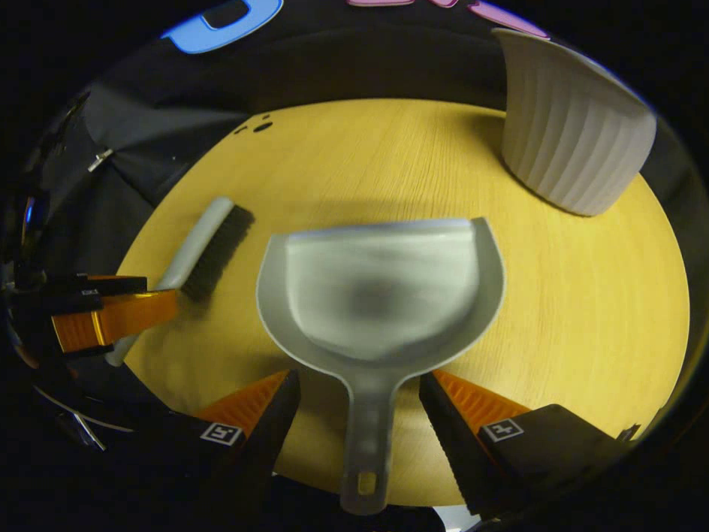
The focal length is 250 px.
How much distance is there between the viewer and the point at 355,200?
0.858ft

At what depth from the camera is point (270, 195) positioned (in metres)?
0.302

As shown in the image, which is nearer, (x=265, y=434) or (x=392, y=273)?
(x=265, y=434)

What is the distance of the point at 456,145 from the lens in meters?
0.281

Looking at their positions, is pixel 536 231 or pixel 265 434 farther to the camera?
pixel 536 231

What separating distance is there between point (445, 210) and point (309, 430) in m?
0.267

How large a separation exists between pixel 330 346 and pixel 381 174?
228 millimetres

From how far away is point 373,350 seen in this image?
169 mm

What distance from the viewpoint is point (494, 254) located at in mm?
156

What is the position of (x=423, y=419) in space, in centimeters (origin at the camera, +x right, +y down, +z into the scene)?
(5.2, 13.0, 14.0)

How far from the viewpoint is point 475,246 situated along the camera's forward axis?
0.592 ft

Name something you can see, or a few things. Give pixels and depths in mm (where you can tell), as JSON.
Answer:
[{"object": "broom", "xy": [206, 248]}, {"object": "grey-white dustpan", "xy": [381, 297], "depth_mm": 188}, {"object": "white ribbed garbage bin", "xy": [573, 140]}]

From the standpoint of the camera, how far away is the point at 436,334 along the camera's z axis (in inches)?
6.43

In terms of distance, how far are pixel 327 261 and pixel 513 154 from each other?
25.8 centimetres

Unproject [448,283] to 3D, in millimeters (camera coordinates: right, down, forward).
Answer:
(73, 15, 178)

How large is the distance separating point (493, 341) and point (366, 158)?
0.947 feet

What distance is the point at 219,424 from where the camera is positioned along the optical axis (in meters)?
0.063

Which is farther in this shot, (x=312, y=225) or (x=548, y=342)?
(x=312, y=225)
